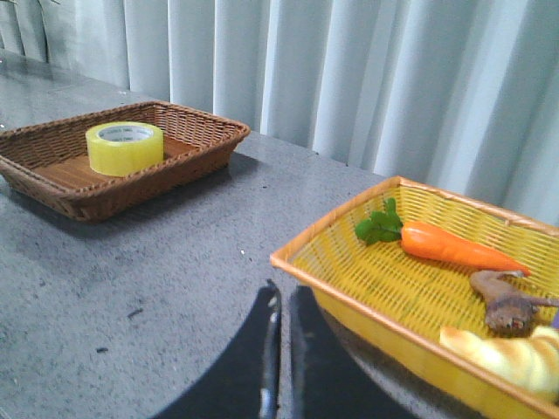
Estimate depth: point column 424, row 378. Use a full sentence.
The range from the camera to point column 424, row 378 is 35.6 centimeters.
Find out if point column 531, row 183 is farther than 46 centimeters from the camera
yes
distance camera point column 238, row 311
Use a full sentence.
From where the picture was taken, point column 238, row 311 is about 42.3 centimeters away.
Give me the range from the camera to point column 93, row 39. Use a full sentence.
The picture puts point column 93, row 39 at a depth of 109.4 centimeters.
